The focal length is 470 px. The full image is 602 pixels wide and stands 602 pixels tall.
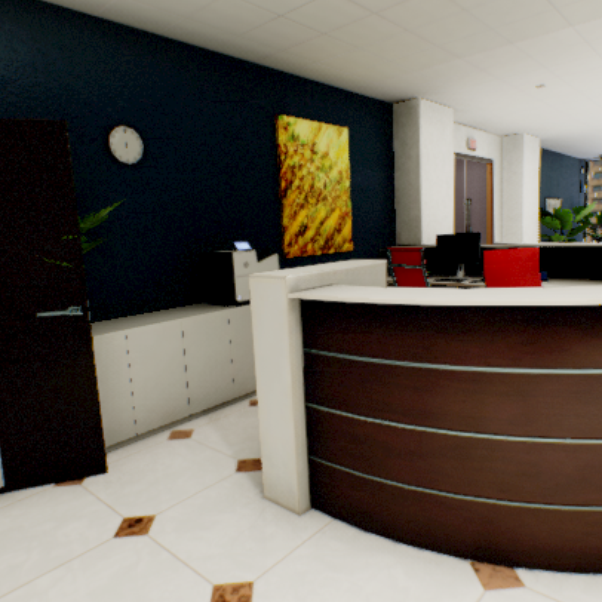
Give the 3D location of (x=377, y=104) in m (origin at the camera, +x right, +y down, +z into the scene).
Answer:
(0.99, -2.54, 6.05)

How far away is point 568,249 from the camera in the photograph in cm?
500

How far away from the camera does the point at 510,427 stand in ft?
6.09

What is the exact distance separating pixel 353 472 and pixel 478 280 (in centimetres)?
362

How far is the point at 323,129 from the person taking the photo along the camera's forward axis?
526cm

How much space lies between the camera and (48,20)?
3.22 metres

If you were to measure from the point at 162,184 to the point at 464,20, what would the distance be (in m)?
2.78

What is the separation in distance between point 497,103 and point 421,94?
1374 mm

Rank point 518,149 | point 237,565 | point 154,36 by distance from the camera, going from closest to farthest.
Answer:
point 237,565, point 154,36, point 518,149

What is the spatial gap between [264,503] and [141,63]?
10.9 ft

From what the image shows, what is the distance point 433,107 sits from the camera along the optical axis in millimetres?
6318

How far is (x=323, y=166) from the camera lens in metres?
5.30

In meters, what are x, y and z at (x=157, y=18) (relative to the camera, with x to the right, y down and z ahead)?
(-1.05, -2.09, 3.50)

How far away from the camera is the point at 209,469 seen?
2.91 meters

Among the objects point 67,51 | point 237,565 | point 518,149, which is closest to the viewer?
point 237,565

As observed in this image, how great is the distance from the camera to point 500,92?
594cm

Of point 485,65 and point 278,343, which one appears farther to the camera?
point 485,65

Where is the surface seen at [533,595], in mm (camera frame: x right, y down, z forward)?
(881, 1112, 1795)

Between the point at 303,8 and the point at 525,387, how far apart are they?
306 centimetres

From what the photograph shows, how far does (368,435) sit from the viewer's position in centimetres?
214

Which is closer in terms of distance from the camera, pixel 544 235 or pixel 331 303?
pixel 331 303

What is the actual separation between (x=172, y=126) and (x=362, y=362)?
2.86 metres

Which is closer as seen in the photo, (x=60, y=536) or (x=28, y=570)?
(x=28, y=570)
